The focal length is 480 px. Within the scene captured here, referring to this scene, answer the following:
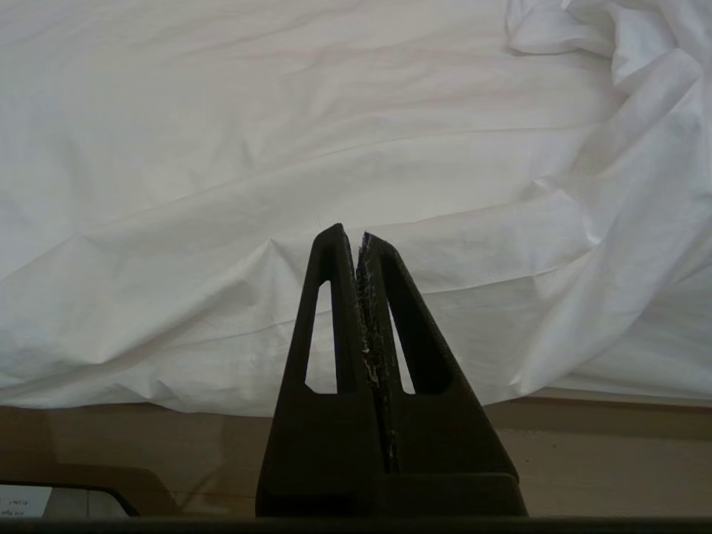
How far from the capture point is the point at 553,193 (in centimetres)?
24.7

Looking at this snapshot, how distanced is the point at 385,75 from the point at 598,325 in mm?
216

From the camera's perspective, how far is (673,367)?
44.5cm

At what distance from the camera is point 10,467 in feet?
2.332

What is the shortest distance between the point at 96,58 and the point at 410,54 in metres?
0.232

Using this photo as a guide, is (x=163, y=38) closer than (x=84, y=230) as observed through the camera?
No

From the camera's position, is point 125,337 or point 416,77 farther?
point 416,77

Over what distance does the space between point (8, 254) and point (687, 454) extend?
3.268ft

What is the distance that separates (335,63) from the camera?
352 millimetres

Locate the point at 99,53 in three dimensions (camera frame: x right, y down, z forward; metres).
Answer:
(-0.190, -0.158, 0.339)

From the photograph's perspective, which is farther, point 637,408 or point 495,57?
point 637,408

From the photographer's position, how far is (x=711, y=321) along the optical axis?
40.9 centimetres

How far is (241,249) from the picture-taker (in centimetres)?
28.7

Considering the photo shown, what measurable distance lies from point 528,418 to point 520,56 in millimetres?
649

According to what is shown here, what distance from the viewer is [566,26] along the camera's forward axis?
39.6 centimetres

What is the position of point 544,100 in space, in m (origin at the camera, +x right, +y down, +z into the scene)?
(0.126, -0.113, 0.333)

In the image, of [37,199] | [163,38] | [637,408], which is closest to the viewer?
[37,199]

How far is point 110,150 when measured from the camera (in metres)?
0.306

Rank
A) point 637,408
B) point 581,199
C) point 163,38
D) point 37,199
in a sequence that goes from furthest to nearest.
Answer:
point 637,408 → point 163,38 → point 37,199 → point 581,199

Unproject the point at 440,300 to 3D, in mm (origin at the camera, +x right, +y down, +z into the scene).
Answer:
(45, 18, 261)

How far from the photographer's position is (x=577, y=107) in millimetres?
330

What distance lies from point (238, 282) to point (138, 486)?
1.990 ft

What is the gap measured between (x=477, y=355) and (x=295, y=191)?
14.2 centimetres
